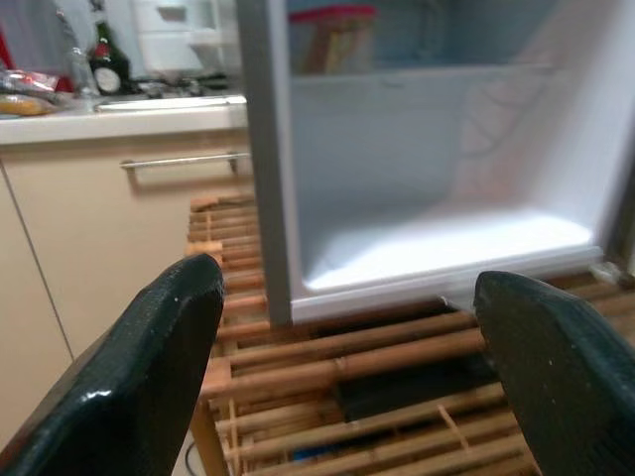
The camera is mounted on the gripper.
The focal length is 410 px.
Q: how far apart the surface at (404,446) and the red-lidded container seen at (333,35)
Measure in inches.
A: approx. 18.8 in
Q: How far into the scene is the red-lidded container seen at (333,35), counting from the camera, in inches?
A: approx. 16.1 in
Q: How far is the surface at (373,253) from where the picture was taken, in inches?
A: approx. 18.4 in
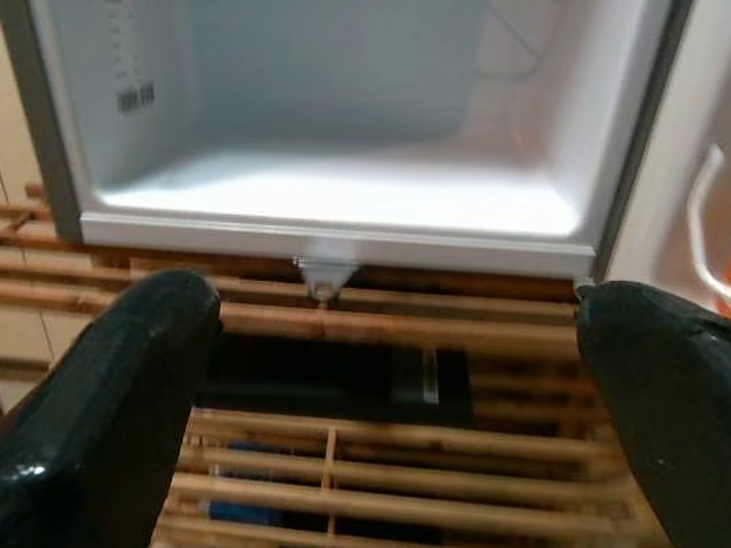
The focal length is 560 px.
Q: how far apart the slatted bamboo rack seen at (366,476) and the surface at (594,350)
Measure in inches.
A: approx. 16.2 in
Q: How far into the scene is the surface at (326,545), counting from the camera, in inches?
A: approx. 24.6 in
Q: How far is the surface at (594,350) from where the picture was taken, in inches?
A: approx. 3.9 in
